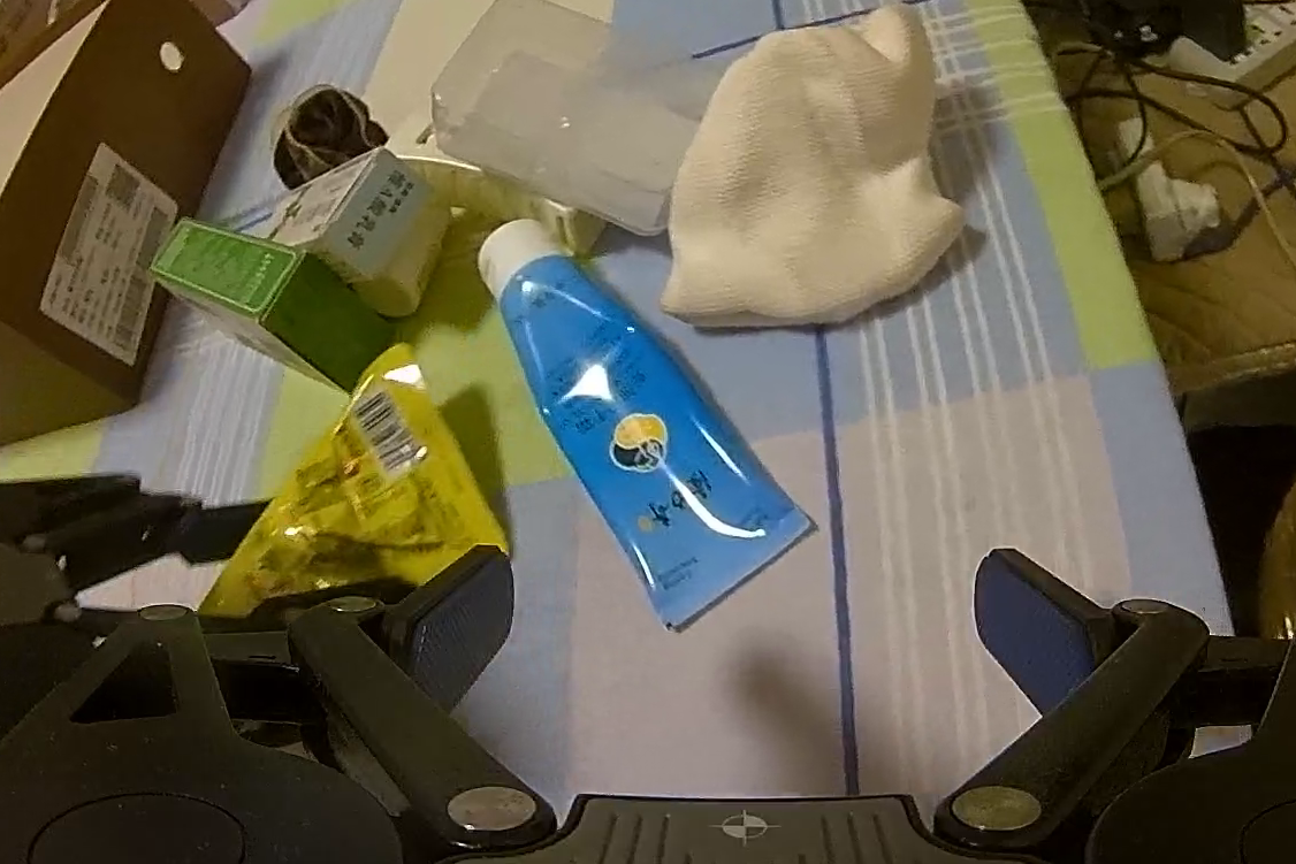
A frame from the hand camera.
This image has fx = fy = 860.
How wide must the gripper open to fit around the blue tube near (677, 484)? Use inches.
About 1.7 in

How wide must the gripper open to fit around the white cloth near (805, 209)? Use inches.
About 3.0 in

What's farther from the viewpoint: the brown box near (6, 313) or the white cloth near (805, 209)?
The brown box

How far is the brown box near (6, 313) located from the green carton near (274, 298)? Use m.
About 0.175 m

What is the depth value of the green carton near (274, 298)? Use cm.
About 26.1 cm

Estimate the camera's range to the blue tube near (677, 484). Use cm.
About 23.6 cm

